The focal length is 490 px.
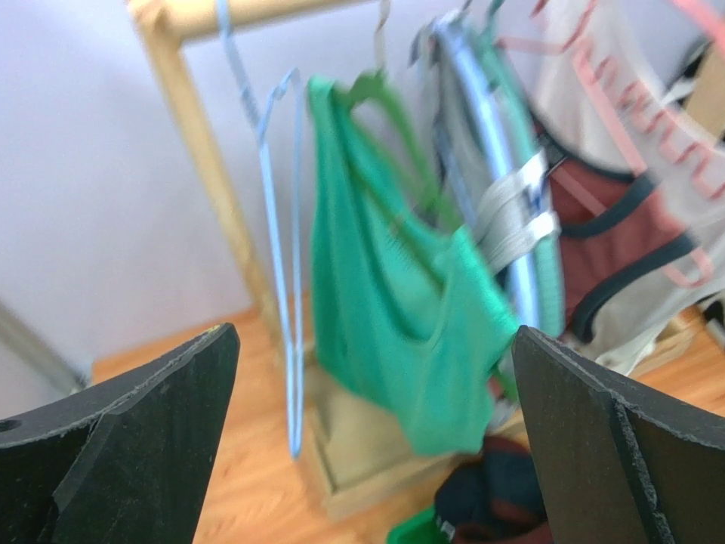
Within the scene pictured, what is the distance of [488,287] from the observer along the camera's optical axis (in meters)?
0.297

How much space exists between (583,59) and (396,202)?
29.0 cm

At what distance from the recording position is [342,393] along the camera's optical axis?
0.727 m

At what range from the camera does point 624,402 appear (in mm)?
86

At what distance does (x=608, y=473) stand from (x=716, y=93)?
576 millimetres

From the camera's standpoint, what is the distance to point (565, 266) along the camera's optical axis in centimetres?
52.6

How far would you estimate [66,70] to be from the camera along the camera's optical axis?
1.673 ft

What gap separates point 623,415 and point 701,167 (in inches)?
17.20

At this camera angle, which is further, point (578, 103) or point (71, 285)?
point (71, 285)

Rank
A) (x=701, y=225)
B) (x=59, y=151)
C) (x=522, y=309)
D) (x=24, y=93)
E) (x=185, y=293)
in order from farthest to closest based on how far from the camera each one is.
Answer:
1. (x=185, y=293)
2. (x=59, y=151)
3. (x=24, y=93)
4. (x=701, y=225)
5. (x=522, y=309)

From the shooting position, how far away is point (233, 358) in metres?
0.147

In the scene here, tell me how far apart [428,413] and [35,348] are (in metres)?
0.616

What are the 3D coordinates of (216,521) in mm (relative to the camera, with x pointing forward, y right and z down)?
(631, -188, 322)

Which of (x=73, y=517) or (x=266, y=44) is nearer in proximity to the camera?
(x=73, y=517)

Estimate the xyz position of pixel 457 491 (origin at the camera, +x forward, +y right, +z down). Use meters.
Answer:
(0.552, 0.109, 0.251)

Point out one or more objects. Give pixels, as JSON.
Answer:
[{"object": "blue hanger", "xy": [295, 363]}]

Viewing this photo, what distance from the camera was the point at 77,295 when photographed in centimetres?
71.3

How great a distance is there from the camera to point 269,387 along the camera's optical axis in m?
0.751
